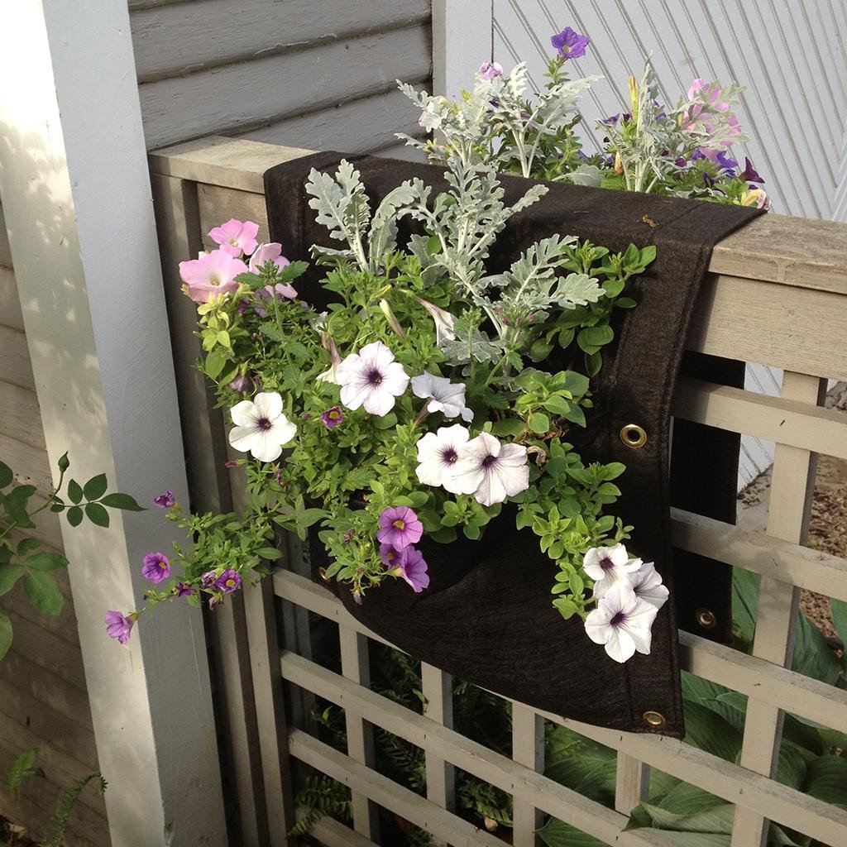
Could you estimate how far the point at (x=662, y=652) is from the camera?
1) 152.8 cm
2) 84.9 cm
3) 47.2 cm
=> 1
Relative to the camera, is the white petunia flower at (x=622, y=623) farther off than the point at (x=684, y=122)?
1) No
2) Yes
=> 1
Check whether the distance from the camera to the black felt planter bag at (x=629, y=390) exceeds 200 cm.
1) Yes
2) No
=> 2
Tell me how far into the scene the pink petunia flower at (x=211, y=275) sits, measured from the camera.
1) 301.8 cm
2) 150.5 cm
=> 2
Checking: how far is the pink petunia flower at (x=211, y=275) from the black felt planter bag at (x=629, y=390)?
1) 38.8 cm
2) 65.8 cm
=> 1
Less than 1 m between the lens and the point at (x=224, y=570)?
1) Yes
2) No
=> 2
